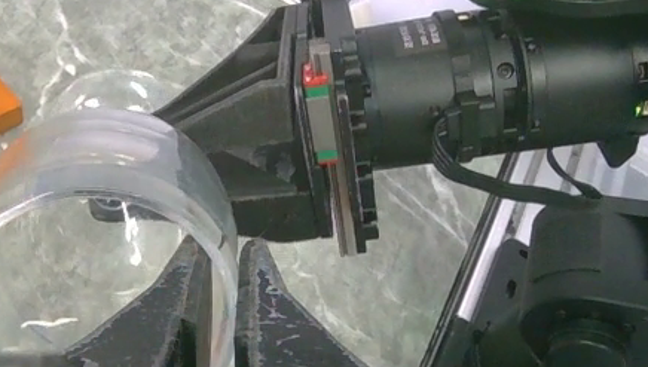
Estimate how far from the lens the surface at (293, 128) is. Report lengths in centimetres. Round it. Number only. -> 21
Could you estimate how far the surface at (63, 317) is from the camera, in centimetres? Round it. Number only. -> 17
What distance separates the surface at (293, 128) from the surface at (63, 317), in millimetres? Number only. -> 92
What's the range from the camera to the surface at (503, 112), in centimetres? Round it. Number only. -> 23
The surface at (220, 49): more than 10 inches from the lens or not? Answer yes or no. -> Yes.
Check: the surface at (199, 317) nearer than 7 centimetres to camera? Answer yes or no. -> No.
